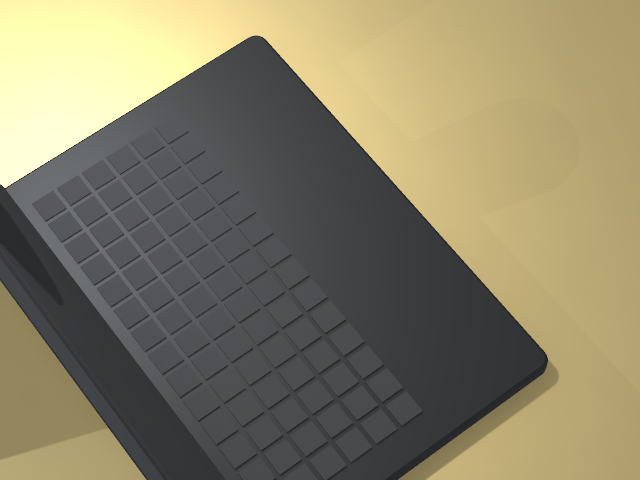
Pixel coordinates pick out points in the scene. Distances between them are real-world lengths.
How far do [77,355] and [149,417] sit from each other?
2.96 inches

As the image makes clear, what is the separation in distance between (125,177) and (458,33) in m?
0.251

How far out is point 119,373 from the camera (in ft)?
2.908

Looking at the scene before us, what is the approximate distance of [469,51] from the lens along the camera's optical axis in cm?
111.1

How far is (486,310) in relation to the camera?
1006 millimetres

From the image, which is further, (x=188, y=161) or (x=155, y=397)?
(x=188, y=161)

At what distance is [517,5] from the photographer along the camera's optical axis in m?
1.128

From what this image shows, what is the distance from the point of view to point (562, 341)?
3.309 ft

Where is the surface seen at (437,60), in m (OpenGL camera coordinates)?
(0.080, 0.122, -1.108)

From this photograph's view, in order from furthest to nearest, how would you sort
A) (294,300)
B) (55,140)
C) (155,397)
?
(55,140) > (294,300) > (155,397)

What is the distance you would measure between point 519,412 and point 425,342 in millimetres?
71

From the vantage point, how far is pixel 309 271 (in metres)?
1.021

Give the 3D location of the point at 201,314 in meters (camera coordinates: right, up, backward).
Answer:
(-0.073, -0.046, -1.008)

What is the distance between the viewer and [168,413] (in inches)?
37.17

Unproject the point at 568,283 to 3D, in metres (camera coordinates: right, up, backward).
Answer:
(0.157, -0.027, -1.027)

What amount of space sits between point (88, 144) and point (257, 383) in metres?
0.205

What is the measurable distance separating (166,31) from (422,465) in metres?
0.358

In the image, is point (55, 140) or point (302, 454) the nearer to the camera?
point (302, 454)

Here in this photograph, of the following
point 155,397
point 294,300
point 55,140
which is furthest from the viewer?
point 55,140

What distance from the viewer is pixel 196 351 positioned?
3.268 feet

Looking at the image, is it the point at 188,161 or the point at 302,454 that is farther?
the point at 188,161

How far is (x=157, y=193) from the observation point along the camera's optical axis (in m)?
1.048
